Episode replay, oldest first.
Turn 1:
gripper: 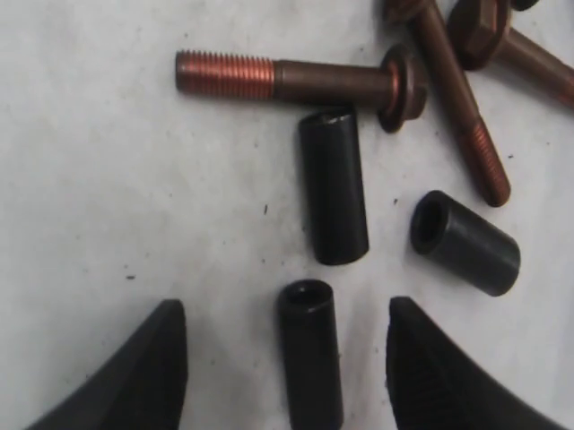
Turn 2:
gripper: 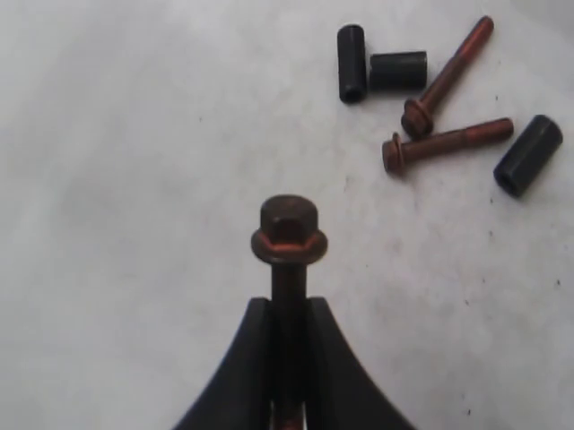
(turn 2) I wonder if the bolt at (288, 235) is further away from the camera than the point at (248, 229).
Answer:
nope
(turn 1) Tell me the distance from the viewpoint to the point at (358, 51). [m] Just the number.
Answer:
0.119
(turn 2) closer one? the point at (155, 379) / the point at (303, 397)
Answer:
point at (303, 397)
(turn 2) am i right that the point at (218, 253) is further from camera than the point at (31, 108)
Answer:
nope
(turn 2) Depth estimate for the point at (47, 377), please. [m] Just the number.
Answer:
0.236
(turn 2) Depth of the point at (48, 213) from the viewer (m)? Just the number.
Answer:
0.256
